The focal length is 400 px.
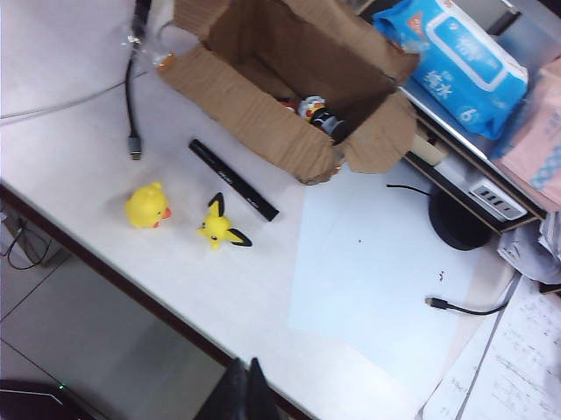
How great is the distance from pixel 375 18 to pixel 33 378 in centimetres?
105.3

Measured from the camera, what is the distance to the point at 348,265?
516 mm

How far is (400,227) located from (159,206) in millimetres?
335

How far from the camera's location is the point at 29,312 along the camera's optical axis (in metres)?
0.996

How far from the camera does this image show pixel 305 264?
1.624 ft

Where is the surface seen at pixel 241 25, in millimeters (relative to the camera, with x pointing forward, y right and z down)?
(470, -52, -215)

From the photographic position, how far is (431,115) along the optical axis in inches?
20.05

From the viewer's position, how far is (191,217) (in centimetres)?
46.9

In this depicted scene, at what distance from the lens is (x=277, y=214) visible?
496 millimetres

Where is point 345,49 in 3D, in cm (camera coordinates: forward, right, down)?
(44.3, 6.7, -17.7)

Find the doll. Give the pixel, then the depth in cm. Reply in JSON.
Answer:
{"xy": [311, 108], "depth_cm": 50.4}

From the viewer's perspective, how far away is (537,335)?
0.578 metres

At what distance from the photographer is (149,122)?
1.639 feet

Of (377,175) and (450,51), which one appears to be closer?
(450,51)

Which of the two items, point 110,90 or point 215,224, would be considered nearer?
point 215,224

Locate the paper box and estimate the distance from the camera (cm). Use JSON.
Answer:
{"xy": [254, 101], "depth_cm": 40.8}

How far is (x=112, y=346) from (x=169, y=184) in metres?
0.740

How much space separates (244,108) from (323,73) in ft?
0.445

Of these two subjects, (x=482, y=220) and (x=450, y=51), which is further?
(x=482, y=220)
